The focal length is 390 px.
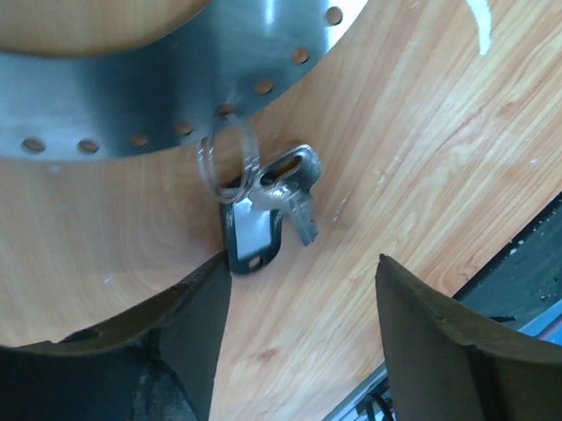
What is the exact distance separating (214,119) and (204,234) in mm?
49

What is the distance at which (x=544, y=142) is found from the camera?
146 millimetres

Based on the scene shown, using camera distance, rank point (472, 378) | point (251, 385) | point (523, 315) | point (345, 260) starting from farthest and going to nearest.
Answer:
point (523, 315) → point (251, 385) → point (345, 260) → point (472, 378)

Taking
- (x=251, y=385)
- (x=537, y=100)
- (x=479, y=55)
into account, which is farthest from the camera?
(x=251, y=385)

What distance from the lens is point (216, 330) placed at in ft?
0.397

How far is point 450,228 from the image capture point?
17.8 centimetres

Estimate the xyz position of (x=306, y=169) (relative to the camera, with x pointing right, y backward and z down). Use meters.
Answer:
(0.008, -0.122, -0.013)

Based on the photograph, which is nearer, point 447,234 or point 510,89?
point 510,89

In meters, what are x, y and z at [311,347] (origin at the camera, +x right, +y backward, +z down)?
(0.020, -0.249, 0.089)

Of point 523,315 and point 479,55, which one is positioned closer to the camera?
point 479,55

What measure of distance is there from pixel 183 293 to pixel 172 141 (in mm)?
39

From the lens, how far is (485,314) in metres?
0.283

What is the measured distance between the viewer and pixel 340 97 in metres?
0.108

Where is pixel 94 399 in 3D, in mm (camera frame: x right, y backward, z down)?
(-26, -55, 26)

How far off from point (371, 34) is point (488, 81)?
46 mm

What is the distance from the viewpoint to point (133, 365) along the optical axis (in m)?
0.062

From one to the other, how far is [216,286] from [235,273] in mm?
27

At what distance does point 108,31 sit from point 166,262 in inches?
3.32

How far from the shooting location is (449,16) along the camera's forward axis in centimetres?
9.7

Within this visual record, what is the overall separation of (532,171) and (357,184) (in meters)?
0.085

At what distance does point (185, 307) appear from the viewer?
9.2 cm

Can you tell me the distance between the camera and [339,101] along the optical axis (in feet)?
0.356

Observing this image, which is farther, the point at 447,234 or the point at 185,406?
the point at 447,234
